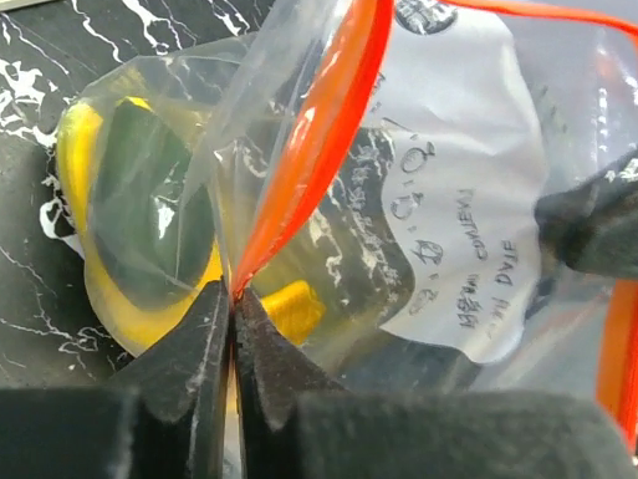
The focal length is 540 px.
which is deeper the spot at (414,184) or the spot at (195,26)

the spot at (195,26)

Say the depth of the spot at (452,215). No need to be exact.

about 150 millimeters

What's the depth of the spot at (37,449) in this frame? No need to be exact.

about 30 millimeters

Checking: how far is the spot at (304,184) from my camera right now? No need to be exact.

about 125 millimeters

